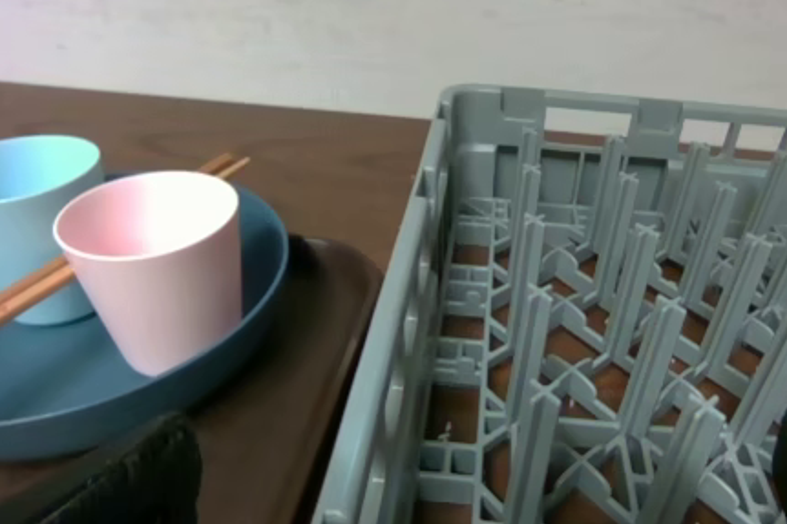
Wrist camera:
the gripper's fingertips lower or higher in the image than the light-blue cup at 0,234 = lower
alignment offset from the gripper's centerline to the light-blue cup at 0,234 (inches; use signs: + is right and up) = (-8.7, -1.5)
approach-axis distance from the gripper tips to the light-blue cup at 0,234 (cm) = 17.6
